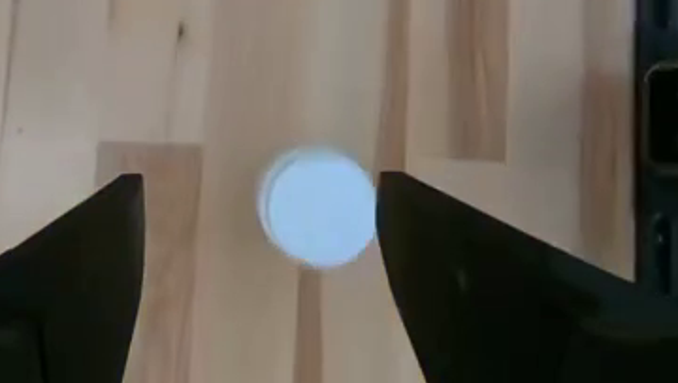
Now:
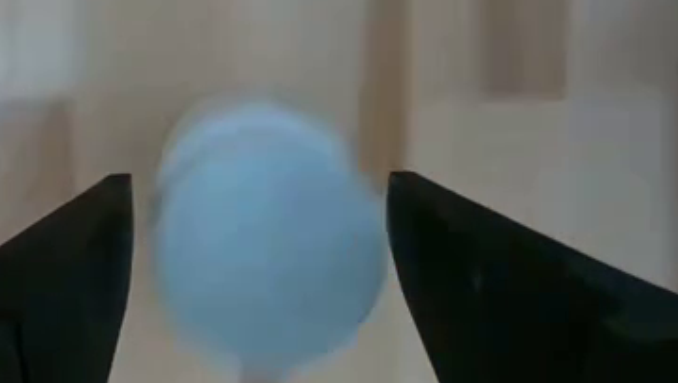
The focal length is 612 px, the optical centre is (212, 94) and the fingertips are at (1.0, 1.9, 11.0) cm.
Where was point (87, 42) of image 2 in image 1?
[214, 113]
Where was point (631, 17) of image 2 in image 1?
[547, 115]
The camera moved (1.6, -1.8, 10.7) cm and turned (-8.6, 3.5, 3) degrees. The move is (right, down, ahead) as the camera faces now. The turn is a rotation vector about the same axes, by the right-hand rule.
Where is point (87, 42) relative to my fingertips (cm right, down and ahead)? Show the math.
Match in image 1: (214, 113)
Lens distortion: small
Corrected for the turn = (214, 113) rotated by (8.6, -3.5, -3) degrees = (175, 22)
Parallax in x = 175 - 87 = 88 px
Pixels from centre = 175 - 212 = -37 px
Depth = (focal length * move right - pixels from centre * move ahead) / parallax = (612 * 1.6 - (-37) * 10.7) / 88 = (979.2 - (-395.9)) / 88 = 1375.1 / 88 = 15.6 cm
Right of the camera = (x - centre x) * depth / focal length = (87 - 212) * 15.6 / 612 = -3.2 cm
Down from the camera = (y - centre y) * depth / focal length = (42 - 94) * 15.6 / 612 = -1.3 cm
Offset = (right, down, depth) - fingertips = (-3.2, -1.3, 15.6) - (1.0, 1.9, 11.0) = (-4.2, -3.2, 4.6) cm
Between the fingers? no
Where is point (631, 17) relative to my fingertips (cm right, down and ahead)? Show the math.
Match in image 1: (547, 115)
Lens distortion: small
Corrected for the turn = (547, 115) rotated by (8.6, -3.5, -3) degrees = (501, 7)
Parallax in x = 501 - 631 = -130 px
Pixels from centre = 501 - 212 = 289 px
Depth = (focal length * move right - pixels from centre * move ahead) / parallax = (612 * 1.6 - 289 * 10.7) / (-130) = (979.2 - 3092.3) / (-130) = -2113.1 / (-130) = 16.3 cm
Right of the camera ≈ 11.4 cm
Down from the camera ≈ -2.1 cm
Offset = (right, down, depth) - fingertips = (11.4, -2.1, 16.3) - (1.0, 1.9, 11.0) = (10.4, -4.0, 5.3) cm
Between the fingers? no
